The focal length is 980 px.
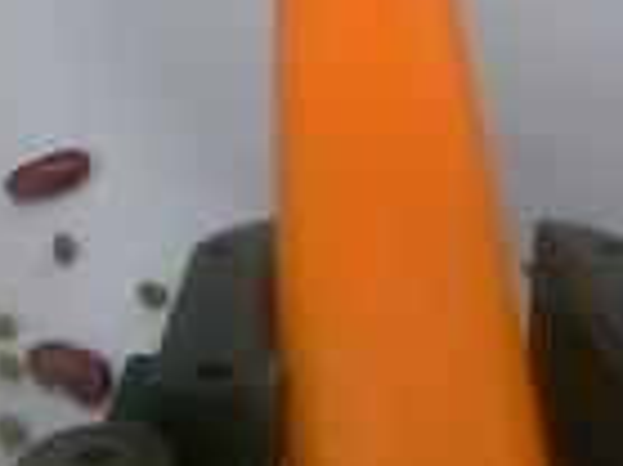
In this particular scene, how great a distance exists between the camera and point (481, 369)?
0.075m

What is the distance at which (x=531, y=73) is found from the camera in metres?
0.194

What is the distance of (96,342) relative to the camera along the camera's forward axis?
16.8 centimetres

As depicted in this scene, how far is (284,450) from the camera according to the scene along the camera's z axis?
0.080 meters

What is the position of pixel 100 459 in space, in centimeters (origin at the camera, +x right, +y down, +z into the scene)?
(-1.5, 1.6, 6.9)

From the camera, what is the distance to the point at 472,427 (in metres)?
0.074

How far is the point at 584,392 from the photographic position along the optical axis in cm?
8.1

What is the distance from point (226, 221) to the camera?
0.180 metres

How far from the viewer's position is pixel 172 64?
204mm

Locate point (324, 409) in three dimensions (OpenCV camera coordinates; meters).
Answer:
(0.001, 0.014, 0.077)

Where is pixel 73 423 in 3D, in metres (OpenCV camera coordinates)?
(-0.039, 0.031, 0.159)

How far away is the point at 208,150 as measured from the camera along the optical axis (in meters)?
0.190
